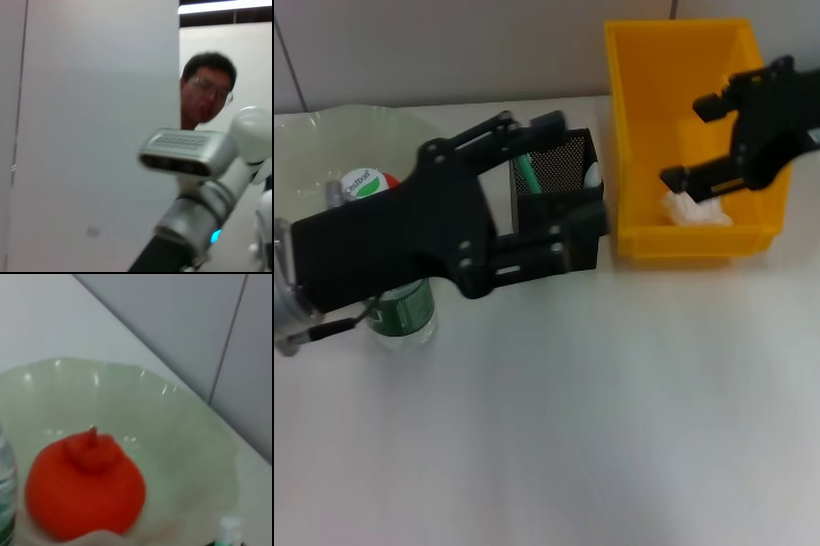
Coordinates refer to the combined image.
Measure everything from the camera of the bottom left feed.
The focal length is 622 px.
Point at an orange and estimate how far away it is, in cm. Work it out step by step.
Position in the image: (84, 490)
Edge pixels: (28, 512), (138, 468)
Apparent size = √((138 - 28)² + (512 - 468)²) = 118 px
Real size ≈ 8.5 cm
Distance from the camera = focal length × real size / apparent size = 622 × 8.5 / 118 = 44.8 cm
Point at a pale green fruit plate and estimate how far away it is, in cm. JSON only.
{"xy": [205, 453], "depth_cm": 51.1}
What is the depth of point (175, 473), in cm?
52.4
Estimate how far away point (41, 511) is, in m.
0.436
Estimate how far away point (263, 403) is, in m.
0.570
